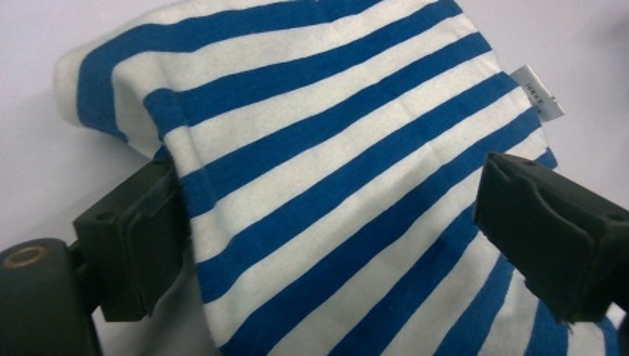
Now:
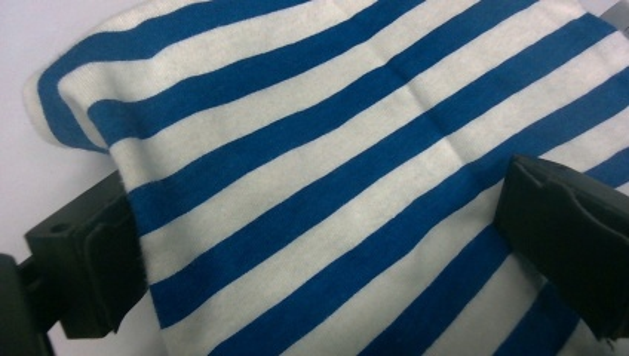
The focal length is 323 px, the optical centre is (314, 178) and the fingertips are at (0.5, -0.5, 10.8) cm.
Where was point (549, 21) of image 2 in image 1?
[484, 71]
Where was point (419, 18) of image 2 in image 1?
[401, 52]
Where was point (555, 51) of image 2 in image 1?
[489, 91]
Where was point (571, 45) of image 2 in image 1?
[497, 89]
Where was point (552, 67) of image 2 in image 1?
[489, 102]
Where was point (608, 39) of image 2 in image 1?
[516, 90]
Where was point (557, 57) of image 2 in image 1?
[491, 95]
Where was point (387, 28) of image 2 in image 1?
[378, 56]
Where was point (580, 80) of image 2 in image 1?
[504, 114]
